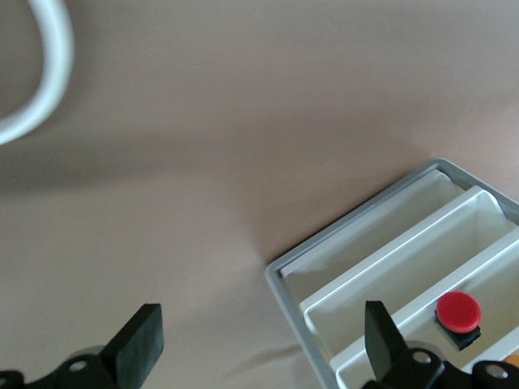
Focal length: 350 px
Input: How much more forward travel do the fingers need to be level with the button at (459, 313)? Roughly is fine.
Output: 15 centimetres in the pointing direction.
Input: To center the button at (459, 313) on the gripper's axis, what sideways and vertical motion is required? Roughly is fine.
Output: You'd move 17 centimetres to the right and 8 centimetres down.
